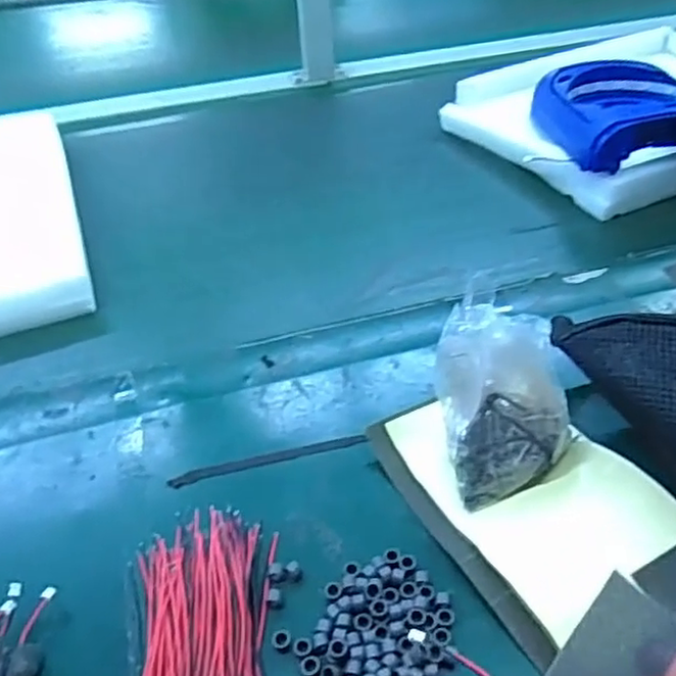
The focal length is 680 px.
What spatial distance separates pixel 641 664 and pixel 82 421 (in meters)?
0.424

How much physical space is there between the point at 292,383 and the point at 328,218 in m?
0.275

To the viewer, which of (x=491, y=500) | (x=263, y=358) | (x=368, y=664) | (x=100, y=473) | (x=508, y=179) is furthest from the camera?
(x=508, y=179)

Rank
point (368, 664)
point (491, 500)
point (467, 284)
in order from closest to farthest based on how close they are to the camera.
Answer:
1. point (368, 664)
2. point (491, 500)
3. point (467, 284)

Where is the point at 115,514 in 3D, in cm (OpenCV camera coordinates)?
(-14.8, 11.8, 45.6)

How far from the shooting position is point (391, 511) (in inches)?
17.44

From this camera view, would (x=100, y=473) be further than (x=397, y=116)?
No

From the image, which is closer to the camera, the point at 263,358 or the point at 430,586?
the point at 430,586

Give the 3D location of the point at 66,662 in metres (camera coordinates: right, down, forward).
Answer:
(-0.152, 0.183, 0.383)

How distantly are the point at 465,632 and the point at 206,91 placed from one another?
80.6 cm

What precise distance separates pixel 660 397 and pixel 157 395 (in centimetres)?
36.8

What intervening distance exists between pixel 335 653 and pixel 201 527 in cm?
11.6

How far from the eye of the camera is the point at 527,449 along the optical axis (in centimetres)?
42.7

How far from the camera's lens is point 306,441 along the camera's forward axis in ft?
1.632

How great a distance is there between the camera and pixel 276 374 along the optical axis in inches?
21.55

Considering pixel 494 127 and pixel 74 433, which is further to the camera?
pixel 494 127

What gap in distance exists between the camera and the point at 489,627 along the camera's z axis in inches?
14.77

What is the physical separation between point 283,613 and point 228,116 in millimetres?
709

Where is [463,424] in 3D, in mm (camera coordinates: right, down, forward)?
(81, 56, 435)

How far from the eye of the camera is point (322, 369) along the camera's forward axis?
1.800ft

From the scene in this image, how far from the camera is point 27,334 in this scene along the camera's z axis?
1.983 ft

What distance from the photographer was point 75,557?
429 mm

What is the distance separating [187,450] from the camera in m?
0.495
